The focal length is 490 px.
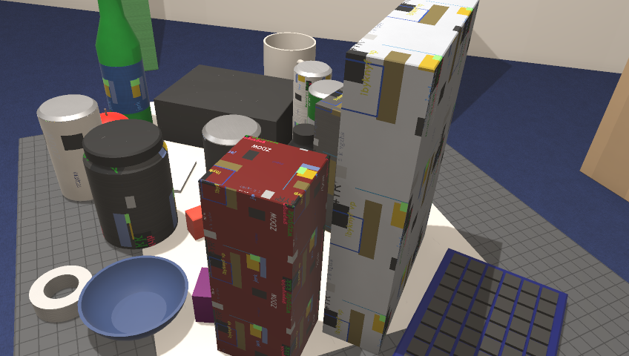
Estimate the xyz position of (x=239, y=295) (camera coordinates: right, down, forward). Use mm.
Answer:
(-60, 95, 392)

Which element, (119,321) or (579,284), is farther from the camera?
(579,284)

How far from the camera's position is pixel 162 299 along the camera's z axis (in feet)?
1.612

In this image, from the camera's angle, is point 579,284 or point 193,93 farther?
point 193,93

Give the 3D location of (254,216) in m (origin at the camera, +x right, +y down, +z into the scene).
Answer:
(-0.041, 0.027, 0.337)

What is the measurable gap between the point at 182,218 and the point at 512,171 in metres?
1.659

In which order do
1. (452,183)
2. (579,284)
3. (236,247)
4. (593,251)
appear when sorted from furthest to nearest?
(593,251)
(452,183)
(579,284)
(236,247)

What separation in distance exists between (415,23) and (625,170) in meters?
1.795

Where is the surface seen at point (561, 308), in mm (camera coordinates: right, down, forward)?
(251, 132, 492)

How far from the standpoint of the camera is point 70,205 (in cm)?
61.3

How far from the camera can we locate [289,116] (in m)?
0.728

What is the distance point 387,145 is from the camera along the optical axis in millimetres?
332

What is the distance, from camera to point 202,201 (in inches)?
13.70

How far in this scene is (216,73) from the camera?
2.611 ft

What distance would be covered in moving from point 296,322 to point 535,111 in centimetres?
233.7

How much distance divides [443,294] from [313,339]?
0.463ft

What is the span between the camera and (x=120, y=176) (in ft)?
1.600

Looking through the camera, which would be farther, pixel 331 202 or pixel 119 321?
pixel 331 202

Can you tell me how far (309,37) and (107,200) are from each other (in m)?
0.477

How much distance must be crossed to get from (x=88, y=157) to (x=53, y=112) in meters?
0.112

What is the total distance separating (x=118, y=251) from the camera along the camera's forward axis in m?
0.549

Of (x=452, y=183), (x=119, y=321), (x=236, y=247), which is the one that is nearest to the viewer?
(x=236, y=247)

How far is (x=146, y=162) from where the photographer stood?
0.499 metres
